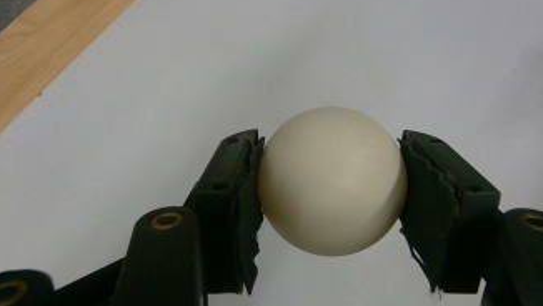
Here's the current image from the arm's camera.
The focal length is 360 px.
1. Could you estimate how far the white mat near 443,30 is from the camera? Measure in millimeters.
282 millimeters
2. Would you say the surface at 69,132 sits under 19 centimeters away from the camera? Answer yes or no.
no
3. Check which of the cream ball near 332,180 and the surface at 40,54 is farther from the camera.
the surface at 40,54
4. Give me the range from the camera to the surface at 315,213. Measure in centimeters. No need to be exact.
9 centimeters
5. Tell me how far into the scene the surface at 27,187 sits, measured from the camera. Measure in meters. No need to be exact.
0.27 meters
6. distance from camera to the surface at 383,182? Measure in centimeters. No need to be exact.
9 centimeters
